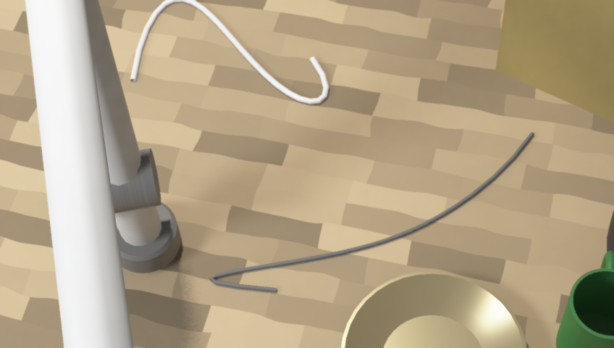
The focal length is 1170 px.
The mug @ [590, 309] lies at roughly 1.15 m from the camera.
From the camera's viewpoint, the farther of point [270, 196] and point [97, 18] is point [270, 196].
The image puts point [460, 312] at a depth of 1.16 m.
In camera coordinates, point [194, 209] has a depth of 1.24 m.
